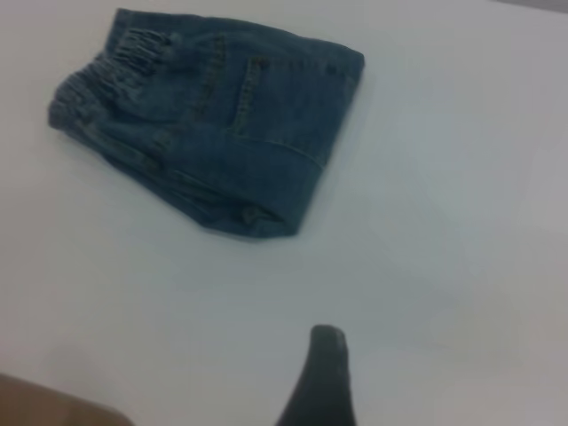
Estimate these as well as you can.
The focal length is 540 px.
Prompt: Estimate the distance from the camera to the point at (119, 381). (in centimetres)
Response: 42.0 centimetres

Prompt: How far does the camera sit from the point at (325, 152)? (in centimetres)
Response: 51.0 centimetres

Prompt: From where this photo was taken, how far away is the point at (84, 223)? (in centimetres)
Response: 49.0 centimetres

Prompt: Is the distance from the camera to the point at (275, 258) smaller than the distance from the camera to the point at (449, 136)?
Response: yes

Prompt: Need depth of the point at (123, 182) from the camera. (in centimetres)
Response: 50.8 centimetres

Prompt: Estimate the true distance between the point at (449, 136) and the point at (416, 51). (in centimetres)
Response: 13.2 centimetres

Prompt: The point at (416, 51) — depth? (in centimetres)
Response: 62.7 centimetres

